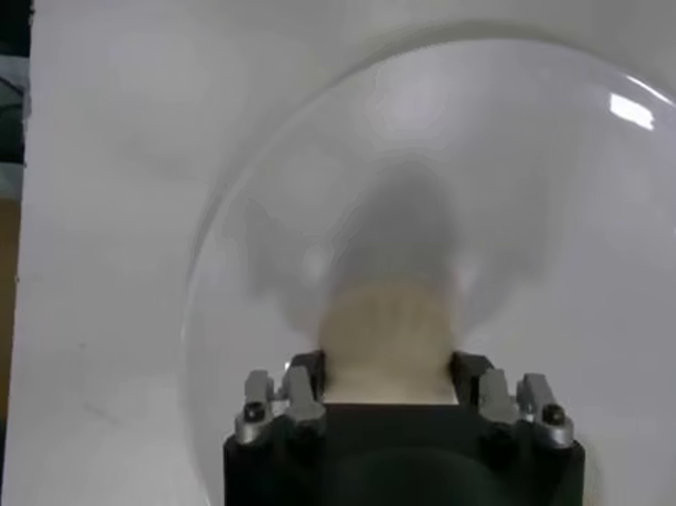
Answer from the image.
Tell me the distance between the camera and the point at <141, 338>.
About 0.249 m

Give me the range from the camera to the plate @ <583, 206>.
About 0.240 m

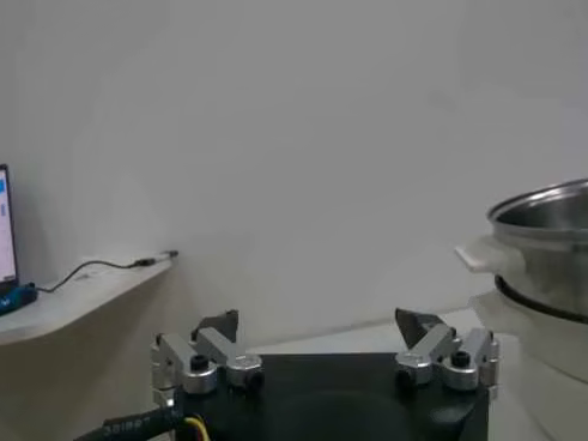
Tell me the distance between the camera and the point at <258, 198>.
About 0.745 m

Give me the range from the camera to the point at <586, 334>.
About 0.291 m

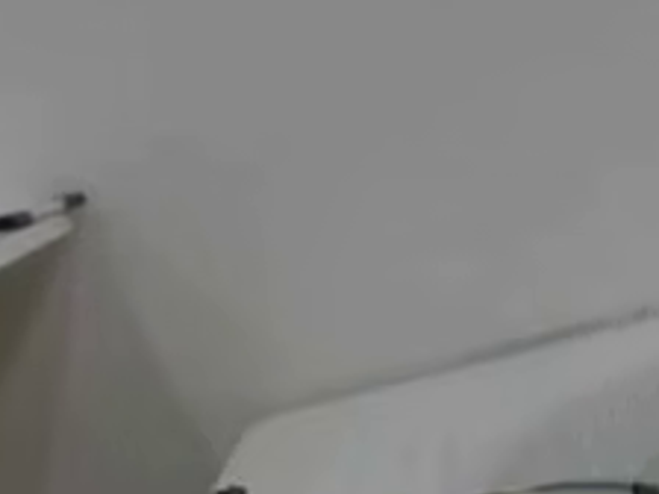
Tell me the distance between the camera and the point at <639, 195>.
About 0.730 m

Give me the range from the camera to the point at <30, 74>.
About 0.783 m

